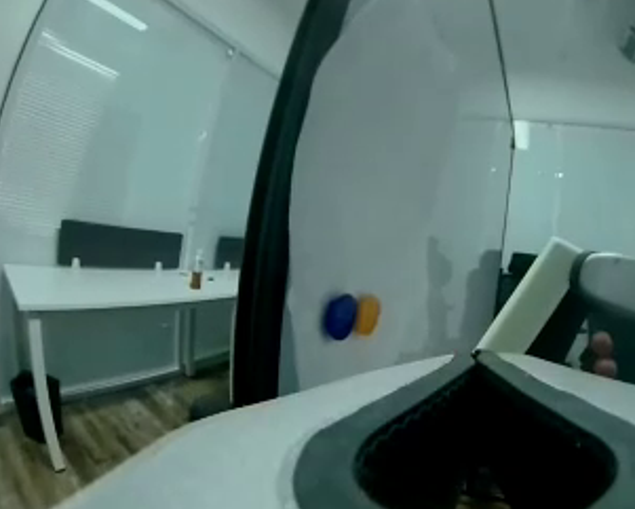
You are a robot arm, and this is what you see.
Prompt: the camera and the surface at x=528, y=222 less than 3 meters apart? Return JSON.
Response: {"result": true}

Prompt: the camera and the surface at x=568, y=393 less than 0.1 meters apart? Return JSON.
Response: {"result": true}

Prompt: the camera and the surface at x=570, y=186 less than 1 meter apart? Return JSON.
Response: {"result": false}

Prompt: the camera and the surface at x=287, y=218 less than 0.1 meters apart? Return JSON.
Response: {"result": false}

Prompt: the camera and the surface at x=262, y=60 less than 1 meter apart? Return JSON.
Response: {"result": false}

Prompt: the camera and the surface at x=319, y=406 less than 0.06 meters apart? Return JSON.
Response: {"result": false}

